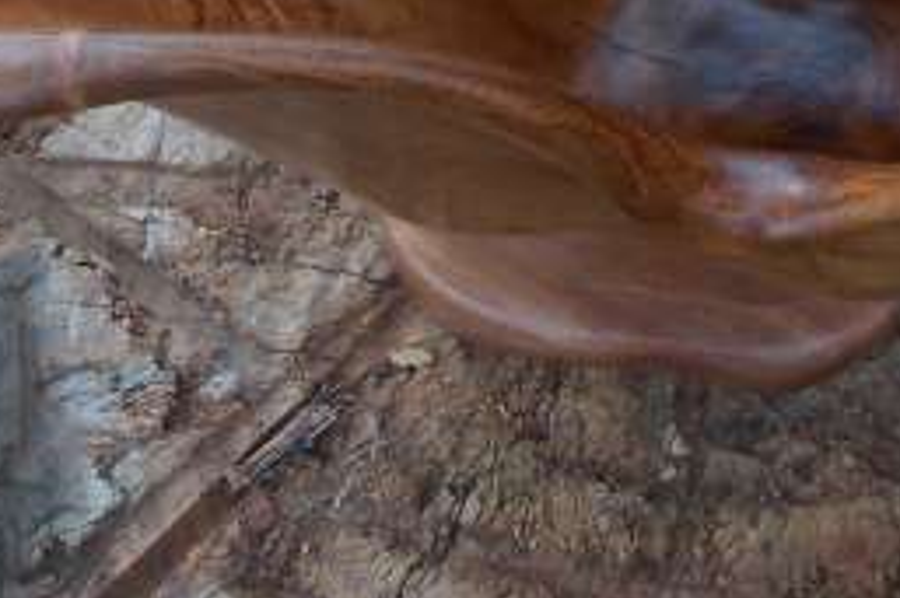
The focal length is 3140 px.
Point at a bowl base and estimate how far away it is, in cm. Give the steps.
Location: (635, 305)
Endpoints: (397, 267), (877, 340)
Apparent size = √((877 − 397)² + (340 − 267)²) = 486 px
Real size ≈ 8.7 cm
Depth = focal length × real size ÷ apparent size = 3140 × 8.7 ÷ 486 = 56.2 cm
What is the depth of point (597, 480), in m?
0.560
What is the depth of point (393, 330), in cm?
57.8
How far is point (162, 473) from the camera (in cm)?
55.4
